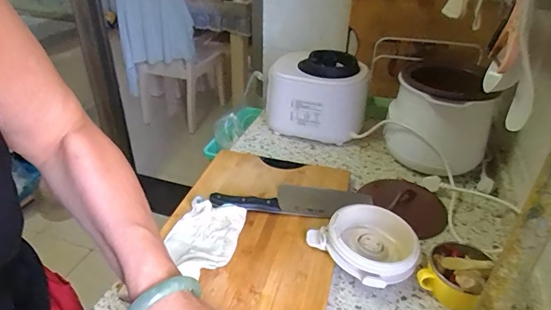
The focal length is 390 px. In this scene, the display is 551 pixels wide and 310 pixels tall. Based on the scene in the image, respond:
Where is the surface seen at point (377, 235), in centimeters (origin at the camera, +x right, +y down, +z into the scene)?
(17.3, 13.7, 66.4)

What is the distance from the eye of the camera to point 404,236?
643 mm

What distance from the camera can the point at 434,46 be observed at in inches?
39.68

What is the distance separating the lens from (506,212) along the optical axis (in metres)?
0.72

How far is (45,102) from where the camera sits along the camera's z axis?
12.64 inches

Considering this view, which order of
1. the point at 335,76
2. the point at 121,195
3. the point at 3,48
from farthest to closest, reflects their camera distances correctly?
the point at 335,76 → the point at 121,195 → the point at 3,48

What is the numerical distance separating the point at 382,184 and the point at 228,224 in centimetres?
34.0

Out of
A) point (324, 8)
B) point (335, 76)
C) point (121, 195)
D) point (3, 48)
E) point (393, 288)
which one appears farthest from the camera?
point (324, 8)

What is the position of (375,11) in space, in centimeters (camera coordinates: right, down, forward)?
(26.4, -37.7, 103.1)

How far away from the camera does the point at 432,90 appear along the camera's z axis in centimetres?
74.8

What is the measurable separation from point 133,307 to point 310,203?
461 mm

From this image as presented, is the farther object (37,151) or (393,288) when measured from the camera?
(393,288)

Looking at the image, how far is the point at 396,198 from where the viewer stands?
754 millimetres

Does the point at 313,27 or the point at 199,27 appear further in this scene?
the point at 199,27

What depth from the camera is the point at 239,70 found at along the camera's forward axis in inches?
104.70

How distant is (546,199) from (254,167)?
539 millimetres

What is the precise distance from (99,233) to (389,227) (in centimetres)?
47.0

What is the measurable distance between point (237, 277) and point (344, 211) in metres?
0.20

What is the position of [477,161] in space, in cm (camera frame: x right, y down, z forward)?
(45.1, 1.4, 87.2)

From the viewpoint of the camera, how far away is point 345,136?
929mm

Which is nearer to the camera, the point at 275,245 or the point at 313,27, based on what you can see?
the point at 275,245

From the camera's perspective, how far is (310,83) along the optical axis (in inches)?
34.47

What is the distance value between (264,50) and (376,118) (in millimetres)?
422
